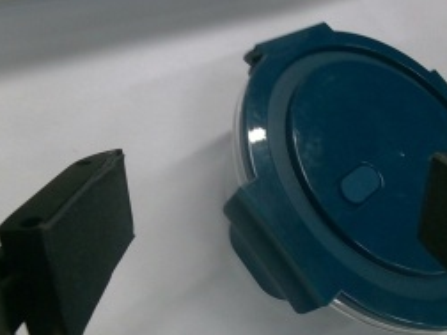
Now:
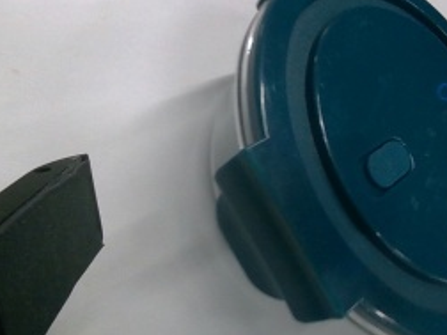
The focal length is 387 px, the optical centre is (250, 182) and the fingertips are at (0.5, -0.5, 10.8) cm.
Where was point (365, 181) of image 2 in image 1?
[340, 199]
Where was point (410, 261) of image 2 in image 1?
[385, 259]
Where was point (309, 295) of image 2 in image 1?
[301, 290]
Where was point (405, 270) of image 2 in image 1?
[381, 266]
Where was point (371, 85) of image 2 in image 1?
[341, 123]
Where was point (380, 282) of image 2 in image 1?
[360, 277]
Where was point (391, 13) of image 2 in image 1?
[358, 63]
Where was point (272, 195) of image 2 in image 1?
[263, 218]
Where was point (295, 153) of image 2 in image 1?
[278, 185]
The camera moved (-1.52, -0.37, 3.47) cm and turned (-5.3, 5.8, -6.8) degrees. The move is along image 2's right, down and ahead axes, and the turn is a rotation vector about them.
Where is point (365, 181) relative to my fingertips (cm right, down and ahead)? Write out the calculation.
Match in image 1: (340, 199)
Lens distortion: small
Corrected for the turn = (340, 199) rotated by (5.3, -5.8, 6.8) degrees = (299, 171)
Parallax in x = 299 − 365 = -66 px
Pixels from centre = 299 − 250 = 49 px
Depth = (focal length × move right − pixels from centre × move ahead) ÷ parallax = (387 × (-1.52) − 49 × 3.47) ÷ (-66) = (-588.24 − 170.03) ÷ (-66) = -758.27 ÷ (-66) = 11.5 cm
Right of the camera = (x − centre x) × depth ÷ focal length = (365 − 250) × 11.5 ÷ 387 = 3.4 cm
Down from the camera = (y − centre y) × depth ÷ focal length = (181 − 182) × 11.5 ÷ 387 = 0.0 cm
Offset = (right, down, depth) − fingertips = (3.4, 0.0, 11.5) − (0.5, -0.5, 10.8) = (2.9, 0.5, 0.7) cm
If I closed now, would that point be between the fingertips? maybe
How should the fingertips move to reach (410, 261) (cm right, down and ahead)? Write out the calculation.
Match in image 1: (385, 259)
Lens distortion: small
Corrected for the turn = (385, 259) rotated by (5.3, -5.8, 6.8) degrees = (333, 233)
Parallax in x = 333 − 410 = -77 px
Pixels from centre = 333 − 250 = 83 px
Depth = (focal length × move right − pixels from centre × move ahead) ÷ parallax = (387 × (-1.52) − 83 × 3.47) ÷ (-77) = (-588.24 − 288.01) ÷ (-77) = -876.25 ÷ (-77) = 11.4 cm
Right of the camera = (x − centre x) × depth ÷ focal length = (410 − 250) × 11.4 ÷ 387 = 4.7 cm
Down from the camera = (y − centre y) × depth ÷ focal length = (261 − 182) × 11.4 ÷ 387 = 2.3 cm
Offset = (right, down, depth) − fingertips = (4.7, 2.3, 11.4) − (0.5, -0.5, 10.8) = (4.2, 2.8, 0.6) cm
If I closed now, would that point be between the fingertips? no
